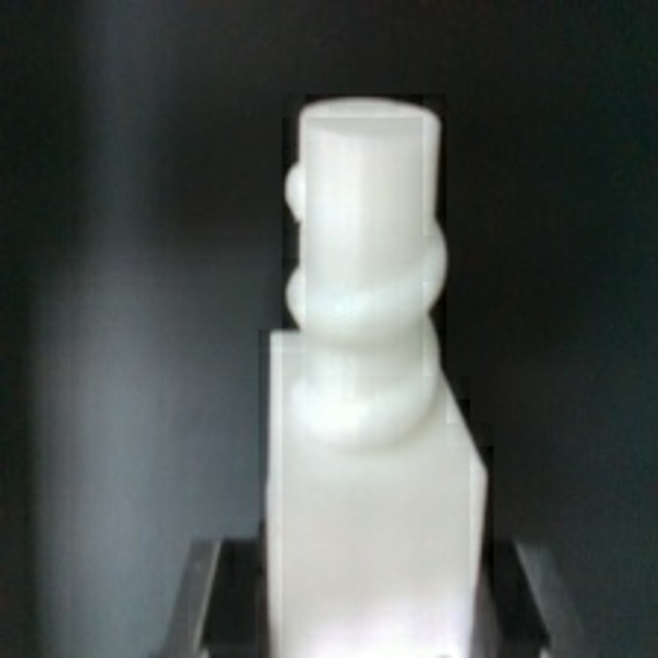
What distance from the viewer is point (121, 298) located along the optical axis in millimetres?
98

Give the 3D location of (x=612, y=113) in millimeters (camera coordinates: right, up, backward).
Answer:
(61, 26, -102)

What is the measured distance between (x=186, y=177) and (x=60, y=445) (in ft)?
0.147

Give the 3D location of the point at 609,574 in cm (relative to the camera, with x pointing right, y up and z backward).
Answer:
(7.5, -3.8, -12.7)

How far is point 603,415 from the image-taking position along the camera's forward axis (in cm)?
11.7

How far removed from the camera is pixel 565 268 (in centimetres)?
10.8

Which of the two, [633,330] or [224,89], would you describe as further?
[633,330]

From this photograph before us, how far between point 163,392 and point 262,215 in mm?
32

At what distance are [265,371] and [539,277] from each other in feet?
0.211

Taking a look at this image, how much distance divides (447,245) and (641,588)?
8.4 centimetres

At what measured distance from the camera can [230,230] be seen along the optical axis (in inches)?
3.85

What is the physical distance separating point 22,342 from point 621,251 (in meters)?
0.134

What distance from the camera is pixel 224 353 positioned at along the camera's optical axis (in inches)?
4.05

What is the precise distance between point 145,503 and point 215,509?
0.052 ft

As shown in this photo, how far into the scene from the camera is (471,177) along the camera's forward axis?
3.99 inches

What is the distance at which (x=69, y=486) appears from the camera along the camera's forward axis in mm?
105

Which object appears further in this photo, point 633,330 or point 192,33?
point 633,330

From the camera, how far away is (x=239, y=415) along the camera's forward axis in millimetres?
106

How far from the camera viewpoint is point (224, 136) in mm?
94

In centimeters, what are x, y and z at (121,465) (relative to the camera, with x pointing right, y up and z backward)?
(-4.8, -1.8, -10.6)
